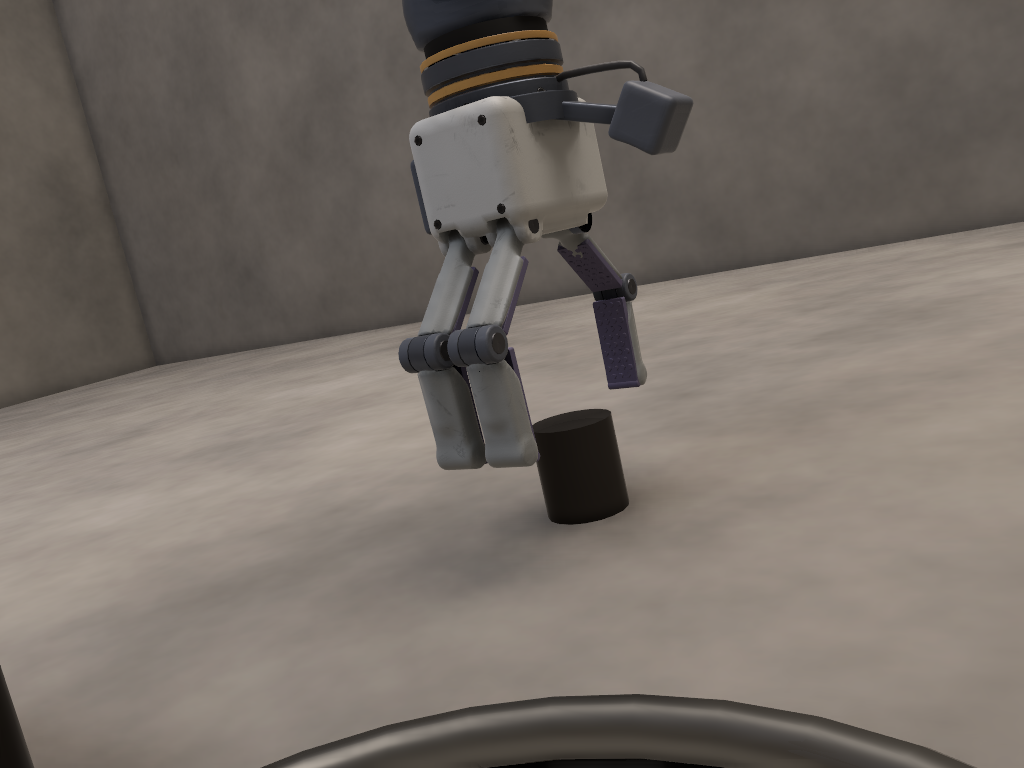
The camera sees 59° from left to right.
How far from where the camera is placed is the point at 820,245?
1.444 meters

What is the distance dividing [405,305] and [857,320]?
1.279m

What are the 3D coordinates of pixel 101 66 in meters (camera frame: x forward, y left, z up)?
(2.291, 1.045, 0.808)

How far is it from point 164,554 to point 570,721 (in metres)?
0.367

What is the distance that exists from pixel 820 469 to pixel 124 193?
2.335 m

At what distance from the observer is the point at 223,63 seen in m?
2.057

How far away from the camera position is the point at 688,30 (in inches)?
57.91

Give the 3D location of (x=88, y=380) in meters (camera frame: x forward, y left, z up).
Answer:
(2.323, 1.093, 0.009)

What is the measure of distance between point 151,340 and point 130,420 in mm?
1292

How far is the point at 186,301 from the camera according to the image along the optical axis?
92.32 inches

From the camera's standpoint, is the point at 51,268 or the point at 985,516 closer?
the point at 985,516

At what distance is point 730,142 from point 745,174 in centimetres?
5.8

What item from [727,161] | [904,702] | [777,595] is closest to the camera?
[904,702]

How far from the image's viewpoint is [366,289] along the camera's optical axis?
1995mm

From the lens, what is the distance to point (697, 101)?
4.896 feet

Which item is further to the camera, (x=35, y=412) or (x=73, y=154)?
(x=73, y=154)

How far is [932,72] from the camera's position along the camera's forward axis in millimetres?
1298

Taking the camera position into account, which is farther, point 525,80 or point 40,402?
point 40,402

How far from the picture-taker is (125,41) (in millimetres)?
2218

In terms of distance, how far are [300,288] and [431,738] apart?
1.954 m

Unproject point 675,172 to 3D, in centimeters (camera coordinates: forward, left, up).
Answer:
(154.3, -28.0, 36.3)

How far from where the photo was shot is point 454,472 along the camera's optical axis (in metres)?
0.567

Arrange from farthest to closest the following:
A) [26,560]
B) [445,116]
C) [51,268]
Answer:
[51,268]
[26,560]
[445,116]
